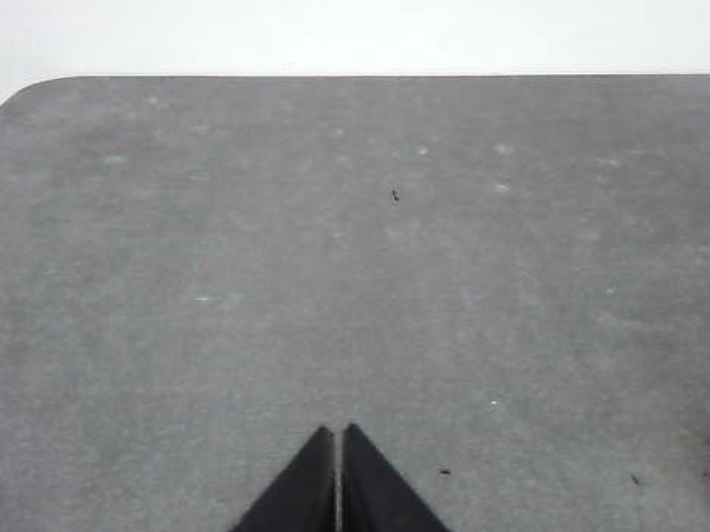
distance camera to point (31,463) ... 10.6 inches.
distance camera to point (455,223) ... 17.5 inches.
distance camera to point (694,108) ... 25.0 inches.
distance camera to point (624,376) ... 12.6 inches.
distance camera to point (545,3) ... 26.8 inches.
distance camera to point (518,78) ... 27.8 inches.
